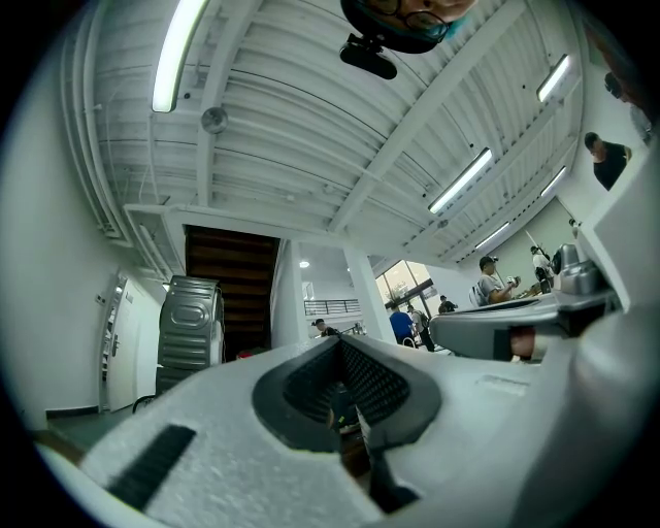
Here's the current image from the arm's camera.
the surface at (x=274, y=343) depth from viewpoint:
2.36 m
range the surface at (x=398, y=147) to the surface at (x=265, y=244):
1.95 m
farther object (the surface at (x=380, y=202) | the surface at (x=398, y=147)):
The surface at (x=380, y=202)
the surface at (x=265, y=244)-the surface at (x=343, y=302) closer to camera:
The surface at (x=265, y=244)
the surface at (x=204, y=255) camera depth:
1.71 m
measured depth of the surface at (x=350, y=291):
8.17 m
